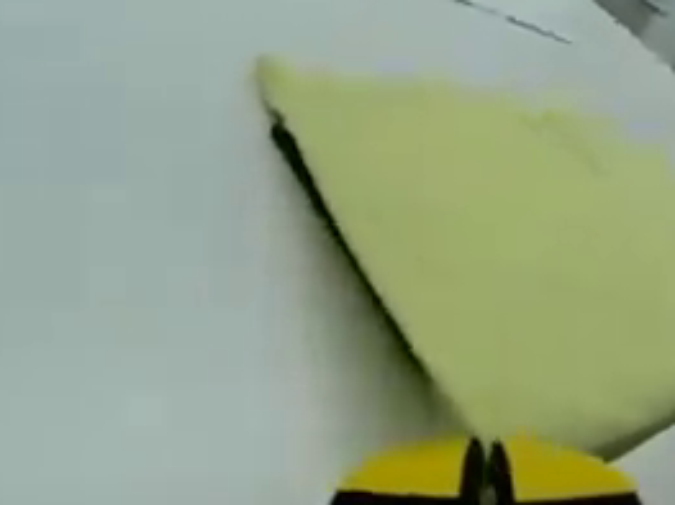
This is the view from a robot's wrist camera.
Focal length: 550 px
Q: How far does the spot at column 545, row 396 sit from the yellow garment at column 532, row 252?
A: Looks like 0.080 m.
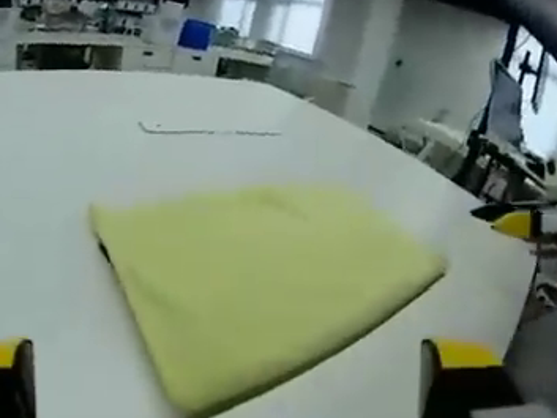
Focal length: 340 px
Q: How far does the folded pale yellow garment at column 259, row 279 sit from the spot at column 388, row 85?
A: Looks like 5.663 m.
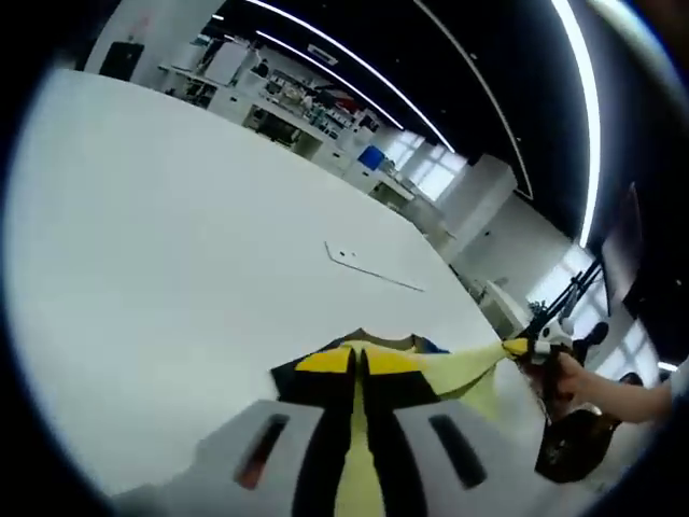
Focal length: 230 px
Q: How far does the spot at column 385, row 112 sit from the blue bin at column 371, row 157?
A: Looks like 4.729 m.
